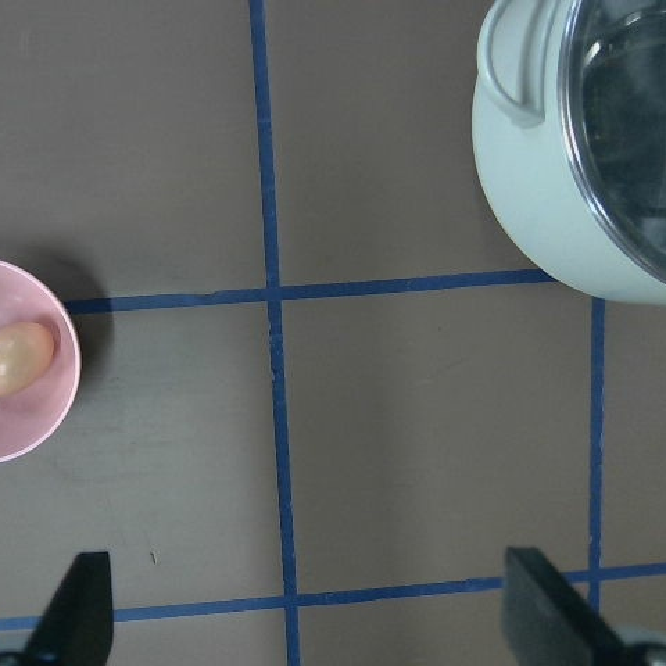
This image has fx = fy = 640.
to point at the egg seen at [14, 360] how must the gripper move in left right and up down
In centimetres, please. Round it.

Correction is 18 centimetres left and 1 centimetre up.

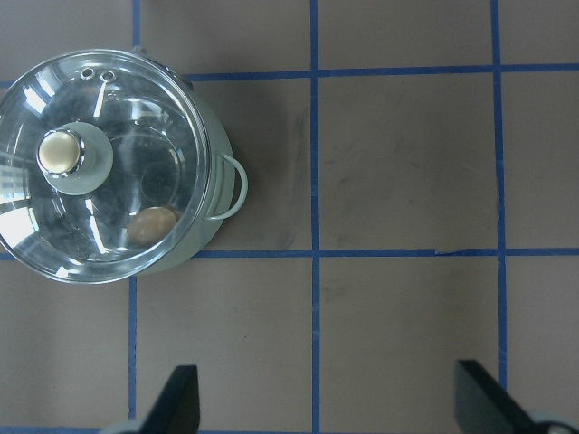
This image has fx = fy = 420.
to point at the egg seen at [151, 225] how must the gripper move in left right and up down
In centimetres, please. Round it.

Correction is 17 centimetres left and 2 centimetres up.

